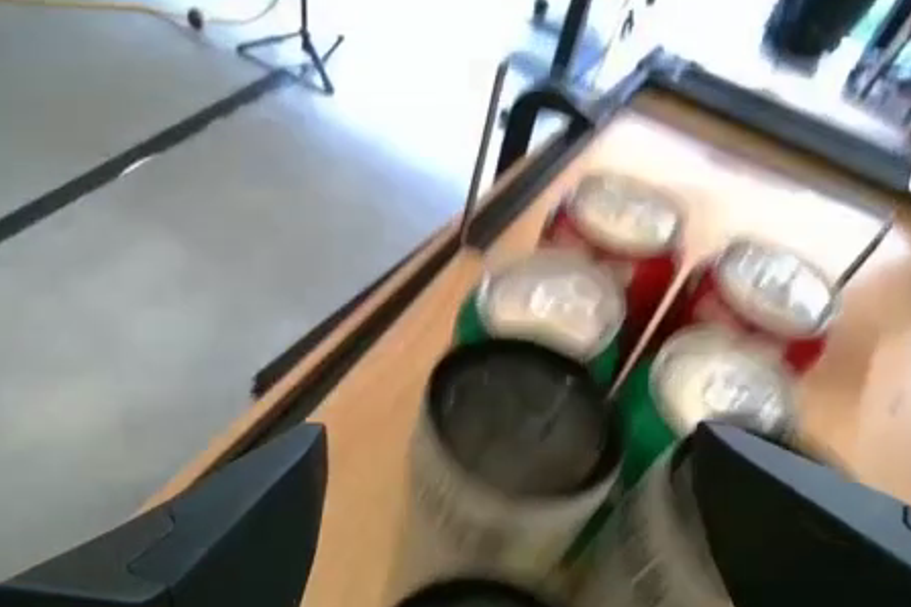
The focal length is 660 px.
Relative to my gripper, is the silver can at column 522, row 434 on the left or the right?

Right.

Estimate how far from the lens the silver can at column 522, row 434 is.

16.9 cm.

